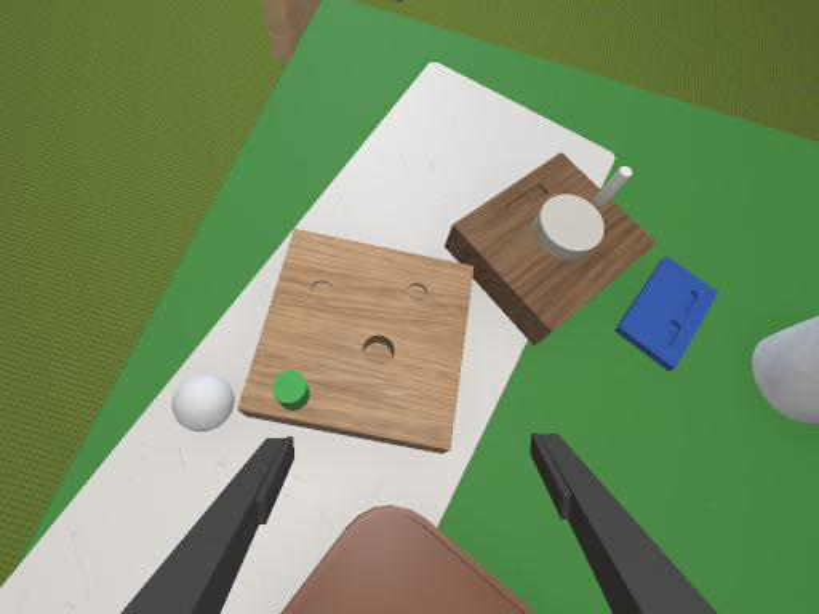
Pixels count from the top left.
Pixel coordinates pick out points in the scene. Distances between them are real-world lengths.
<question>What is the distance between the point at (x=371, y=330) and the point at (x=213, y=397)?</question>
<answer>5 inches</answer>
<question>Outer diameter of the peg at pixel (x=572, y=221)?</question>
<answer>2 inches</answer>
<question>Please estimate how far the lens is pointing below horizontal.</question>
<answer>67°</answer>
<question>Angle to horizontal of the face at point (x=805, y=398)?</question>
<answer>89°</answer>
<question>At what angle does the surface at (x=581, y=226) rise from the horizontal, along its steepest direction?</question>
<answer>0°</answer>
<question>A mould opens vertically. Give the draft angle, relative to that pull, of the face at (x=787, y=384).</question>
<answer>1°</answer>
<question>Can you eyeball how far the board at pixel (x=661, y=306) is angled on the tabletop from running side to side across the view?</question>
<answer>51°</answer>
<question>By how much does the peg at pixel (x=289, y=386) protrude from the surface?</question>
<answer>1 inch</answer>
